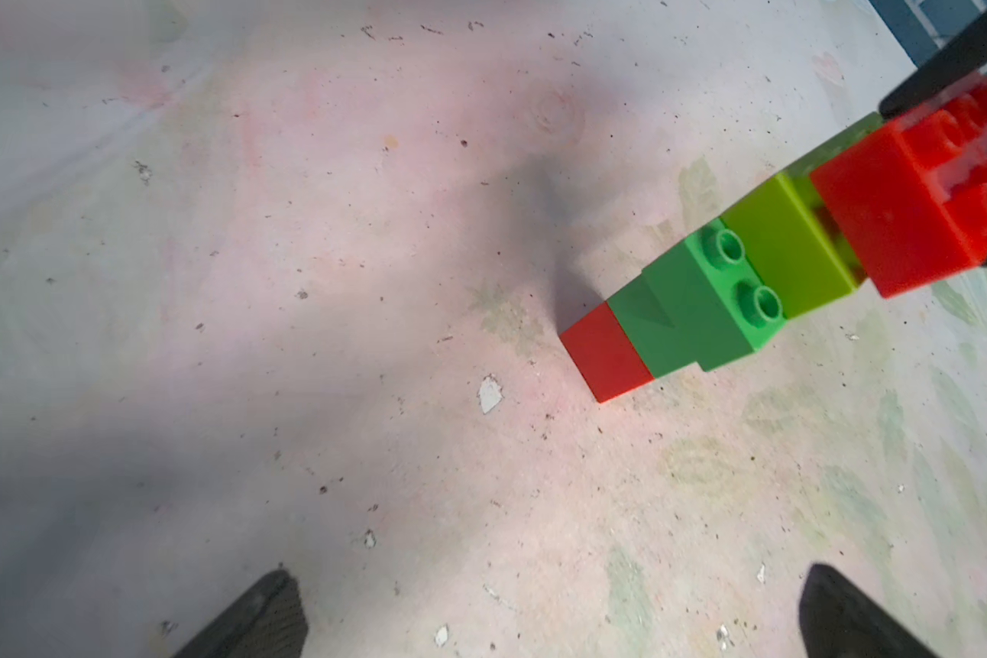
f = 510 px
In the left-right direction, how far is the green brick at (801, 257) from the fingers? -> 6.2 centimetres right, more or less.
Determine if the end effector, advanced 2 centimetres along its pointing direction, would still be short of the green brick at (801, 257). (yes/no) -> Yes.
In the eye-in-hand camera, how far vertically is the green brick at (801, 257) from the gripper's approach line? -> A correction of 3.6 centimetres up.
